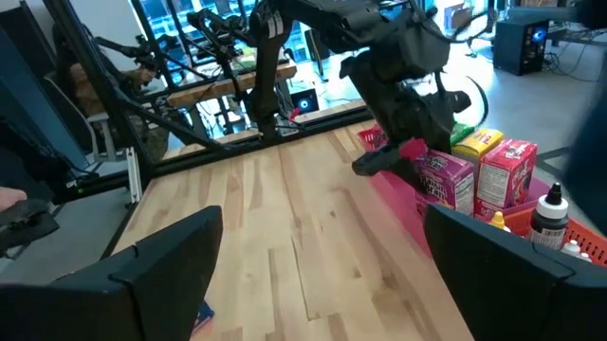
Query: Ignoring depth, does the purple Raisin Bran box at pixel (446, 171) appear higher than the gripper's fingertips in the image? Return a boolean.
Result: True.
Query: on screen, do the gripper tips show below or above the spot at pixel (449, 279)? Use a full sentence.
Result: The gripper tips appear above the spot at pixel (449, 279) in the 2D image.
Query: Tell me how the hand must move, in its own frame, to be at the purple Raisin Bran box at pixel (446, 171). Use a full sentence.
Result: The TCP reaches the purple Raisin Bran box at pixel (446, 171) after a tool-frame translation of 18.1 centimeters to the right, 9.2 centimeters down and 28.5 centimeters forward.
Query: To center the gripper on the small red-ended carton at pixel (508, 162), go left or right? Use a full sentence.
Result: The side of the gripper that the small red-ended carton at pixel (508, 162) is on is the right.
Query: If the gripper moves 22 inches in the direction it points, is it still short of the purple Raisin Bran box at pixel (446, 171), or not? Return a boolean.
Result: False
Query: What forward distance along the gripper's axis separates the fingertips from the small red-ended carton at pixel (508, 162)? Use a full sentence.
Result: In the pointing direction, the distance still to close between the jaws and the small red-ended carton at pixel (508, 162) is 27.3 centimeters.
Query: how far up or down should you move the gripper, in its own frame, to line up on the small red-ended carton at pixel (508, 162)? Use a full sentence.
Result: For the arm to point straight at the small red-ended carton at pixel (508, 162), its up/down shift in the gripper's own frame is 7.4 centimeters down.
